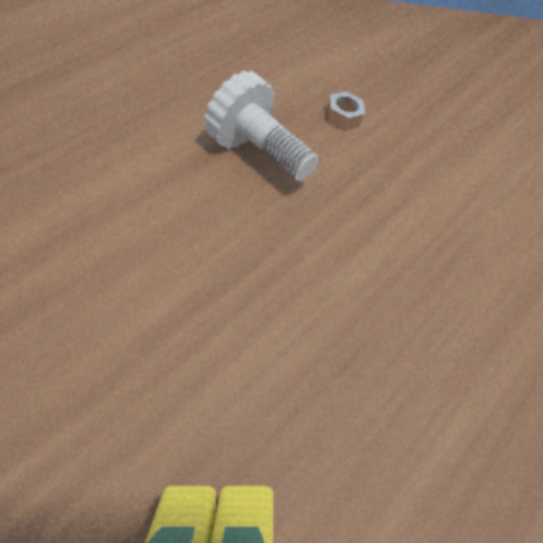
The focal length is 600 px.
**Question:** Fingertips to the nut, what's the distance? Measure in cm. Leave out the unit.
**Answer:** 11.9

**Question:** How far is the bolt from where the fingertips are? Measure in cm. Leave out the unit.
**Answer:** 9.1

**Question:** How far are the fingers' ends from the spot at x=165, y=228? Measure in cm. Leave out the unit.
**Answer:** 6.6

**Question:** how far left or right do the fingers have to go to be in line with the spot at x=171, y=3
Measure in cm. Leave out the unit. Positive means right.
**Answer:** -2.4

**Question:** how much further forward from the gripper tips to the spot at x=171, y=3
Measure in cm. Leave out the unit.
**Answer:** 11.1

